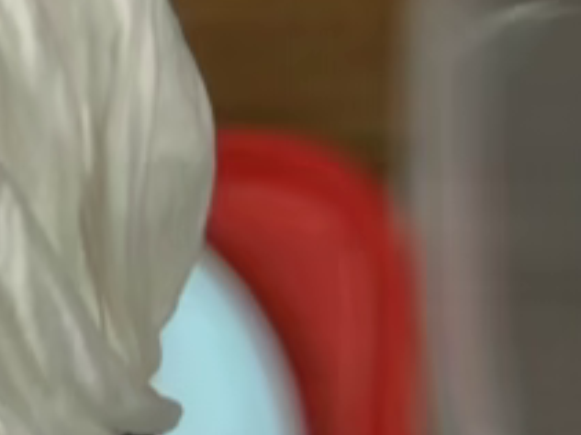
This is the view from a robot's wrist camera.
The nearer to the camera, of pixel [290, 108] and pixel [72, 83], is pixel [72, 83].
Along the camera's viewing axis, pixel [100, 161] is 10.3 cm out.
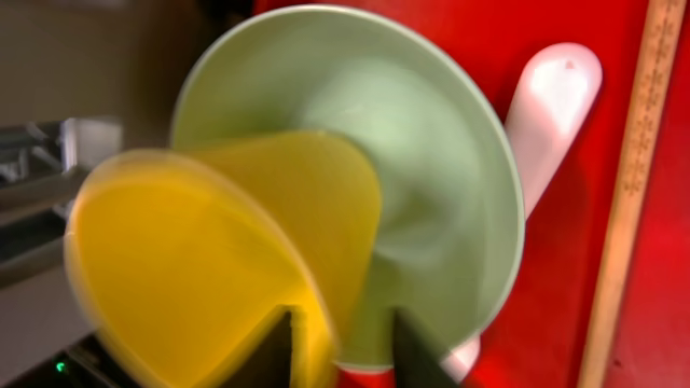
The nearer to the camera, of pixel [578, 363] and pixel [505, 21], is pixel [505, 21].
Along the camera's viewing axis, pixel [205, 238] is 11.8 cm out.
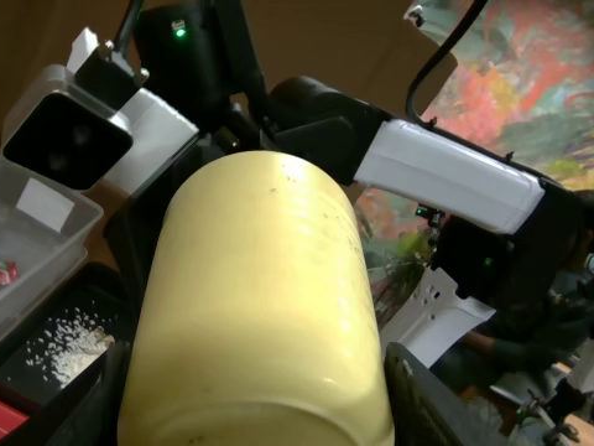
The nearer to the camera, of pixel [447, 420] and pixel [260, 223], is pixel [447, 420].
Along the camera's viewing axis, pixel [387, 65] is 87.0 cm out.
